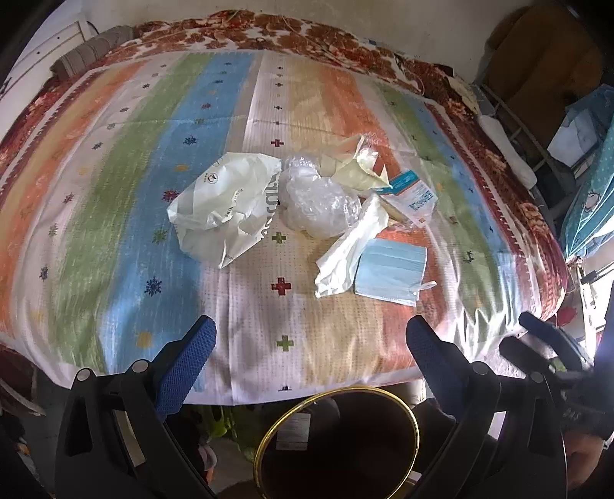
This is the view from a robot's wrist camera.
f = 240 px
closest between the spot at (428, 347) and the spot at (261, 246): spot at (428, 347)
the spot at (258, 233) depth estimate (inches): 8.7
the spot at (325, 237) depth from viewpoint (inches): 9.8
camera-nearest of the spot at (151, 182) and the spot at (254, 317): spot at (254, 317)
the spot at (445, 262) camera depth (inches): 13.3
